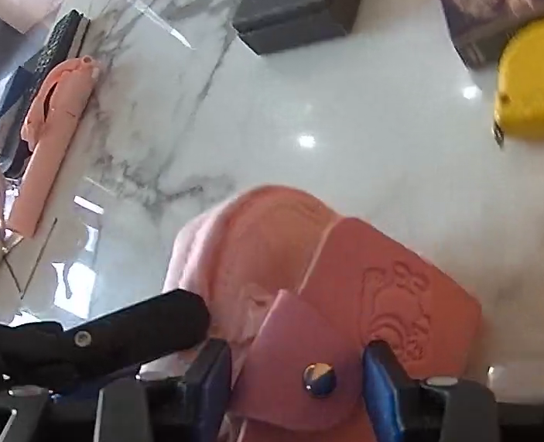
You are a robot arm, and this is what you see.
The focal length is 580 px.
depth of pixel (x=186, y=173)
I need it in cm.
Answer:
36.3 cm
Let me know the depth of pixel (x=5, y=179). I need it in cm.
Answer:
53.3 cm
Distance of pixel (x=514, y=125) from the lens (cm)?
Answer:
21.5 cm
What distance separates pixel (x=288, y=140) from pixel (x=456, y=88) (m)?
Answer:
0.098 m
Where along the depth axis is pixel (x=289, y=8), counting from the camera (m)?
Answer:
0.323 m
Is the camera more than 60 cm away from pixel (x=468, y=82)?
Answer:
no
